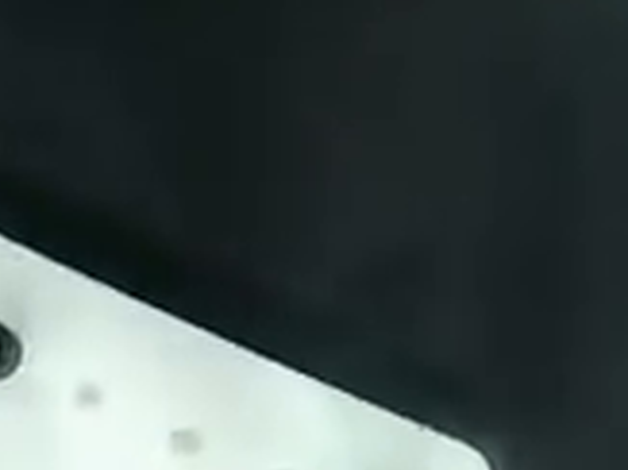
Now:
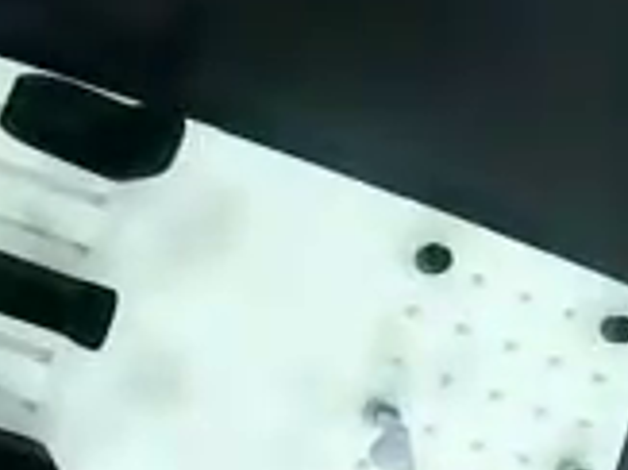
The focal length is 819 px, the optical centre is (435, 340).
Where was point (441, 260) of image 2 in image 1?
out of view
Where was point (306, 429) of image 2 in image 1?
out of view
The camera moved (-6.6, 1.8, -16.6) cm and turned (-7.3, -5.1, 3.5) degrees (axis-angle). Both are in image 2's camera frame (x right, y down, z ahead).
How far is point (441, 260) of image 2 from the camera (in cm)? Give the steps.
In image 1: out of view, so can't triangulate
Depth by eye ≈ 29.5 cm
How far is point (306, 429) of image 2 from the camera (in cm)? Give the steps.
In image 1: out of view, so can't triangulate
Depth by eye ≈ 29.1 cm
